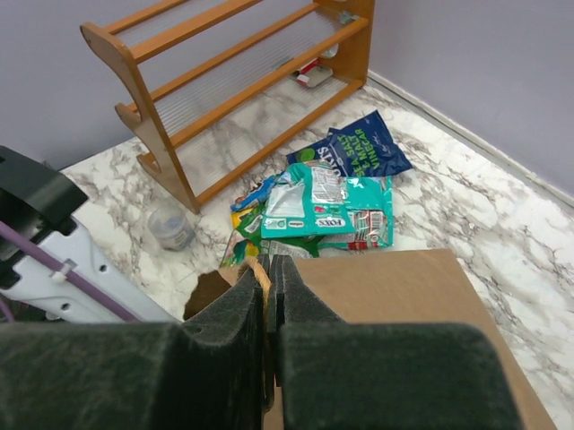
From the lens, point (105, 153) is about 30 inches away.
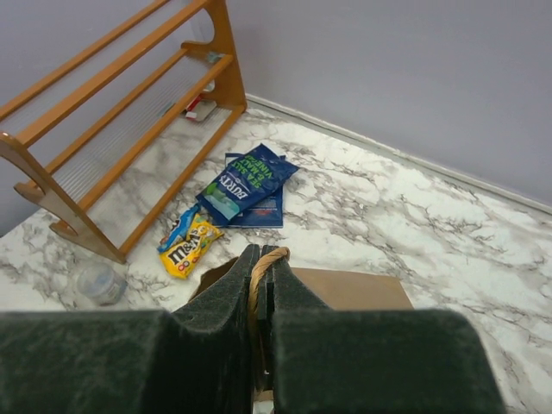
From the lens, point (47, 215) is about 29 inches away.
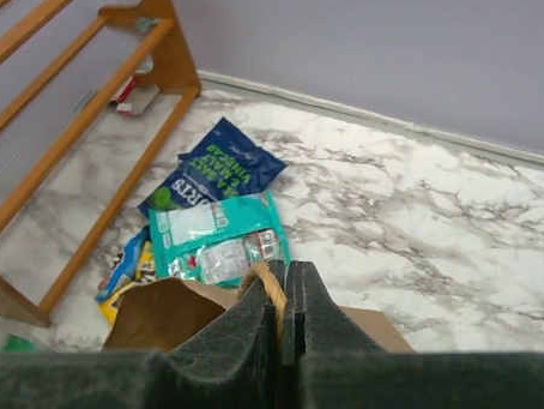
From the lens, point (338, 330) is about 3 inches away.
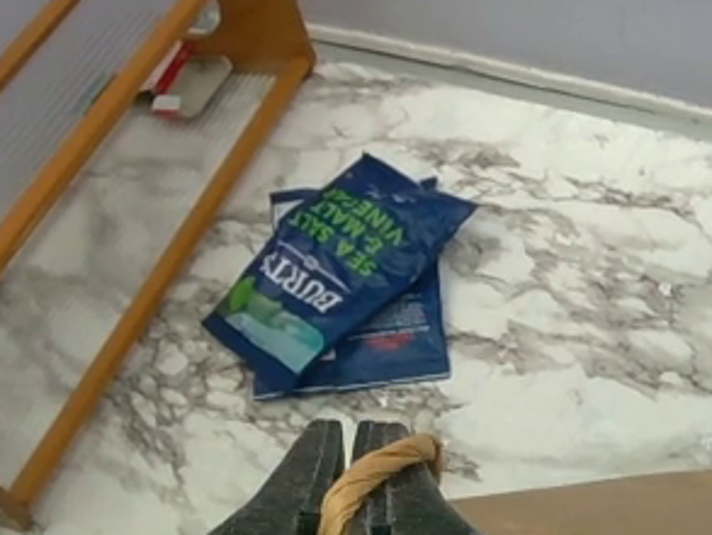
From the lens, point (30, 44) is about 30 inches away.
